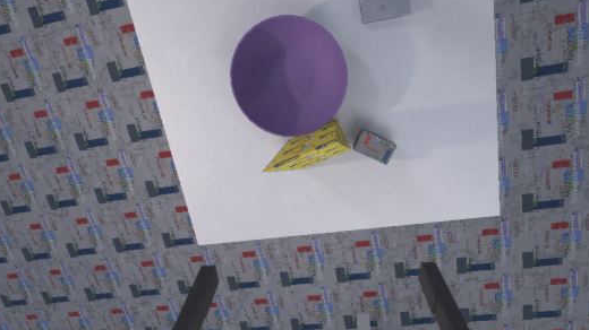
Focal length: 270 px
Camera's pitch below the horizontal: 69°
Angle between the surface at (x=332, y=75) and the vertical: 47°
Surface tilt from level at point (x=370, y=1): 0°
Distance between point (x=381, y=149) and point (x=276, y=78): 8.5 in
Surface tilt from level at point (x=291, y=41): 36°
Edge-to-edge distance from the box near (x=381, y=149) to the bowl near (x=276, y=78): 2.2 in
